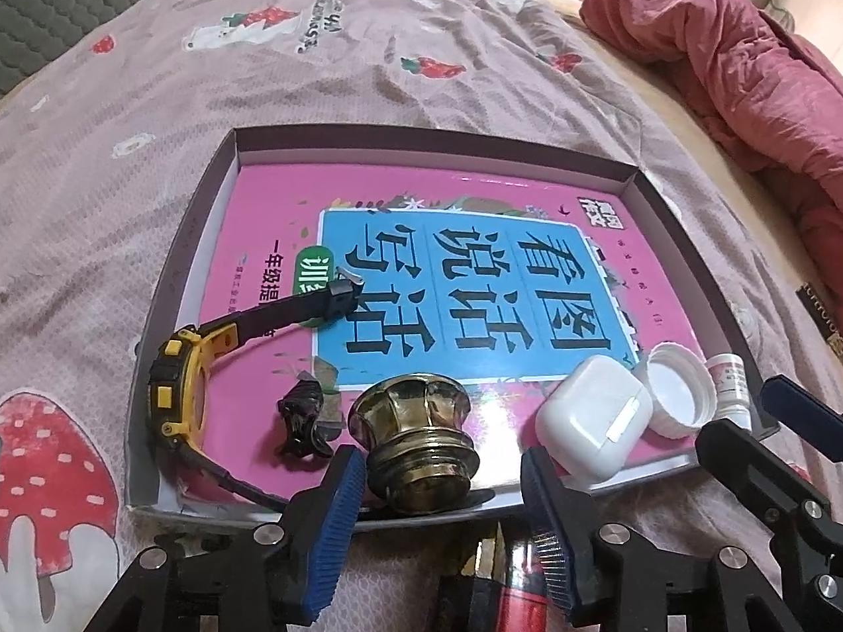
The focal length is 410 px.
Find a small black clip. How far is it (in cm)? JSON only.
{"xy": [304, 419], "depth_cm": 13.9}
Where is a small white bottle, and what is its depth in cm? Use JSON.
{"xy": [728, 376], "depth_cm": 18.5}
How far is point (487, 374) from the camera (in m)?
0.18
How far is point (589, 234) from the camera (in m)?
0.26
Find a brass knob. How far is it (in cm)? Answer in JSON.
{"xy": [417, 433], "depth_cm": 11.9}
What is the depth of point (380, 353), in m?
0.18
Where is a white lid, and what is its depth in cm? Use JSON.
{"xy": [679, 390], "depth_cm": 19.2}
